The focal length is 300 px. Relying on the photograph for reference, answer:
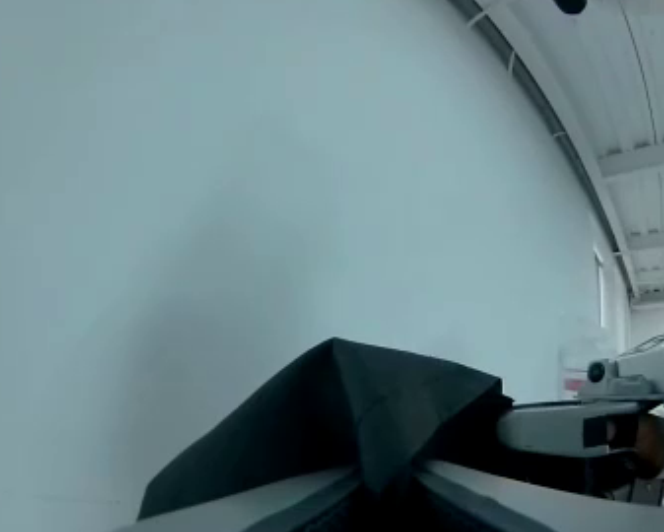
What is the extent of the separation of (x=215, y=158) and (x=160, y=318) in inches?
9.40

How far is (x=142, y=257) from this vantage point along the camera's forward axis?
0.360 m

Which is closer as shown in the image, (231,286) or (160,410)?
(160,410)

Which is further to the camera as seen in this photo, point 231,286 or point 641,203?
point 641,203

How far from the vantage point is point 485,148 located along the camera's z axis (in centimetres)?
93.3

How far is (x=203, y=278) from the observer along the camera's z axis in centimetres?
39.7

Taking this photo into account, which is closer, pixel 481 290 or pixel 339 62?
pixel 339 62

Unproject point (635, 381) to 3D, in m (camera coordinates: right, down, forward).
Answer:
(0.215, 0.075, 0.135)

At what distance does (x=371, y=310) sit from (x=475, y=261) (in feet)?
1.332

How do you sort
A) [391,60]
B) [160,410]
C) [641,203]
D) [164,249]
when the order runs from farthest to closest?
1. [641,203]
2. [391,60]
3. [164,249]
4. [160,410]

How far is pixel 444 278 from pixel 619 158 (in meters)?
2.292

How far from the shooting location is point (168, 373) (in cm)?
34.6

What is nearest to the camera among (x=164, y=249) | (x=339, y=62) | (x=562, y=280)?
(x=164, y=249)

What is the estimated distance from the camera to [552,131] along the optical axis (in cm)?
158.6

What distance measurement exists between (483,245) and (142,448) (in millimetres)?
888

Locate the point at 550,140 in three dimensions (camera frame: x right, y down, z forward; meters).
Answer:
(1.318, -0.845, 1.532)

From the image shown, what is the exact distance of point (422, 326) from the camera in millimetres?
594

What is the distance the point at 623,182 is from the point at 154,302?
3157 millimetres

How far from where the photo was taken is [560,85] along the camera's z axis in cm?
132.5

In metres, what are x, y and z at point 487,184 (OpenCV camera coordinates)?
(0.495, -0.282, 0.887)

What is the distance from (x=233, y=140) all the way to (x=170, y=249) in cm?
19.4

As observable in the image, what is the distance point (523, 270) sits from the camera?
93.8 centimetres

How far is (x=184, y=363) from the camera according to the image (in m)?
0.359
